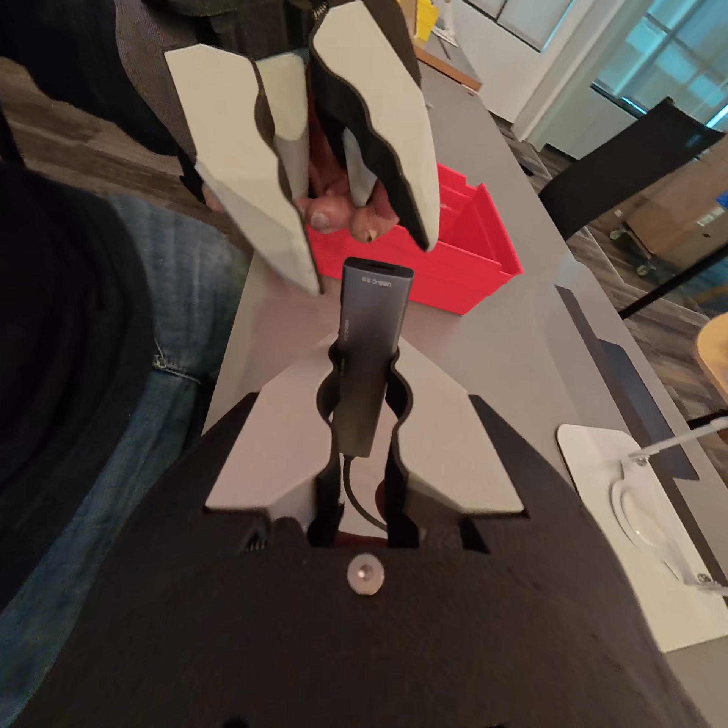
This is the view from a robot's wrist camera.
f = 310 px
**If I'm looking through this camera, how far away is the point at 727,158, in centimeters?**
The point at 727,158 sits about 258.4 cm away.

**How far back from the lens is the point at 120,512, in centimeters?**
That's 22.9 cm.

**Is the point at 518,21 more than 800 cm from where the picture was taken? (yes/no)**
No

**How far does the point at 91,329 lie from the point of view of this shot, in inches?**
The depth is 9.2 in.

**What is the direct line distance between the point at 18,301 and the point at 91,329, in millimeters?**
Around 48 mm, point to point.

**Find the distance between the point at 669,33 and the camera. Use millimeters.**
The depth is 3614 mm.

